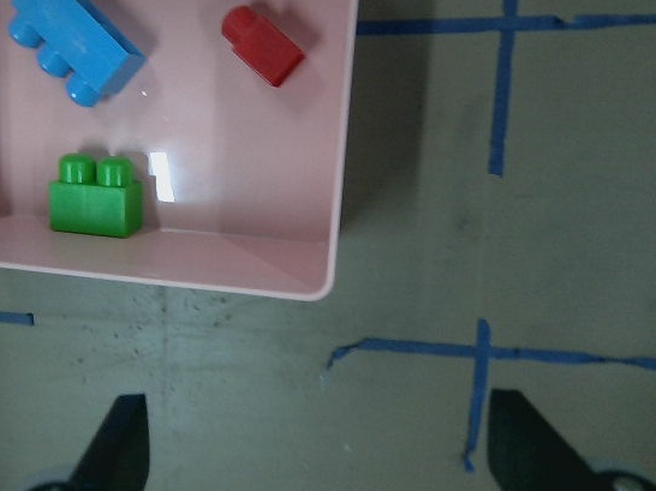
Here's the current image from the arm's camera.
width (the green block) (cm) ... 6.9
the green block observed depth (cm) ... 41.7
